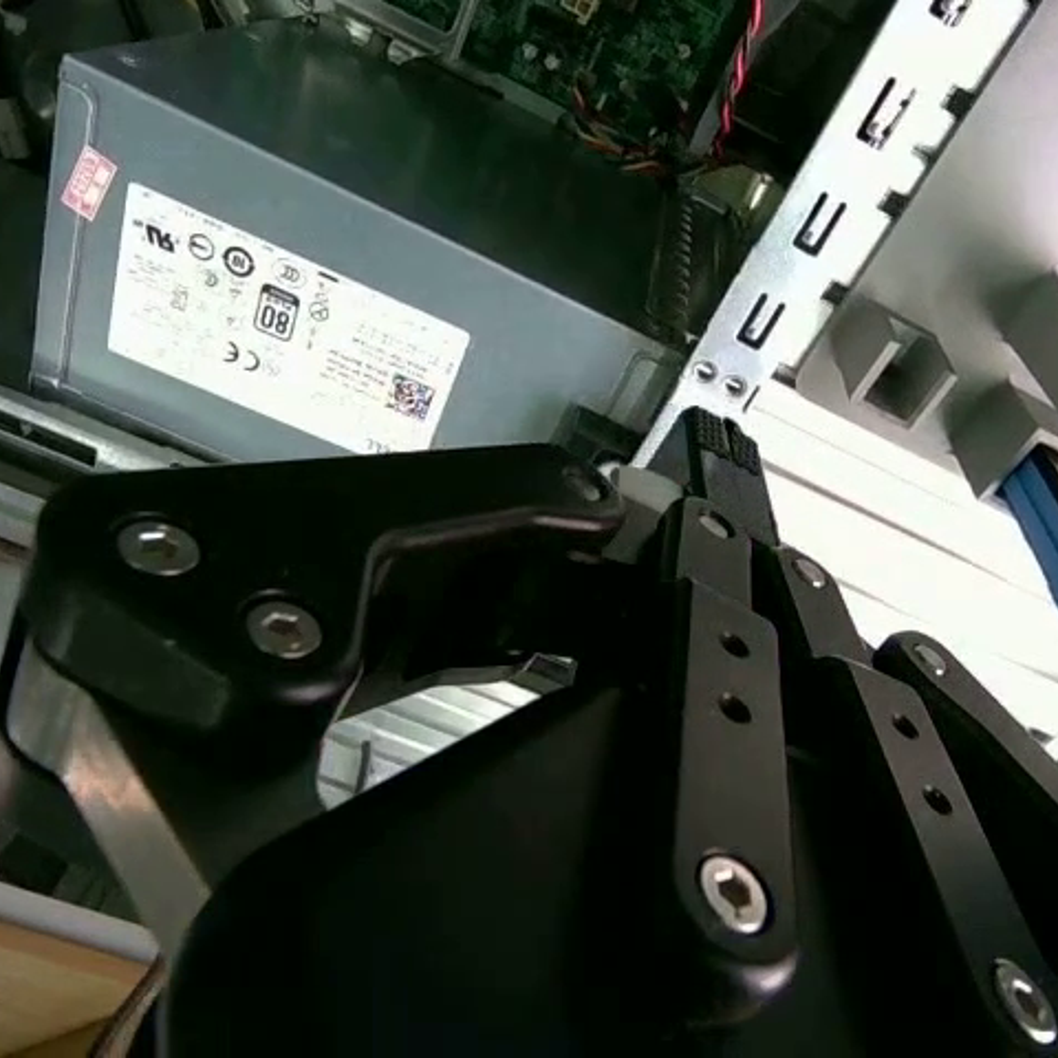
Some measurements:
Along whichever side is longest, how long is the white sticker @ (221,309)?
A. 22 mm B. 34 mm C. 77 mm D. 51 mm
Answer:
C
